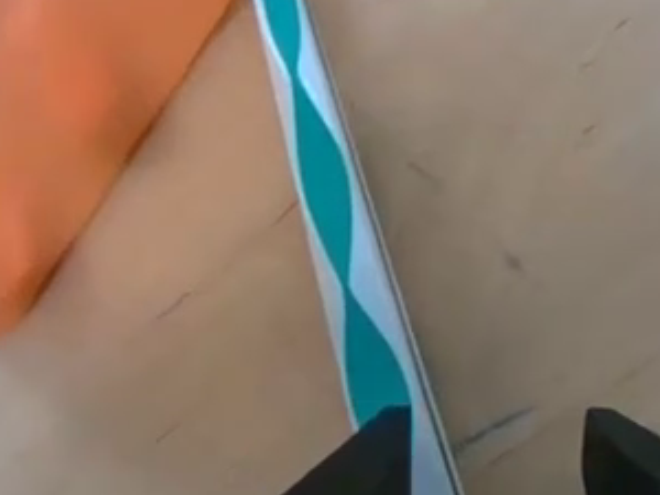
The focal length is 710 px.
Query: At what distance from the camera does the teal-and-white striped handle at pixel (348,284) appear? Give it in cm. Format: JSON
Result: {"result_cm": 11.4}
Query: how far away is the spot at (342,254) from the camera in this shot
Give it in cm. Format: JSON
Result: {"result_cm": 11.5}
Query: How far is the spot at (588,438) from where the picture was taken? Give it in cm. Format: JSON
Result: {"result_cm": 9.6}
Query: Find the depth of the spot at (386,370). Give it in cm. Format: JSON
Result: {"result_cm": 11.3}
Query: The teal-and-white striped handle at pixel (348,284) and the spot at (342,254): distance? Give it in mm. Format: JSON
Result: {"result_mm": 5}
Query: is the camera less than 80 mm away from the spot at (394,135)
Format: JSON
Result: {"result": false}
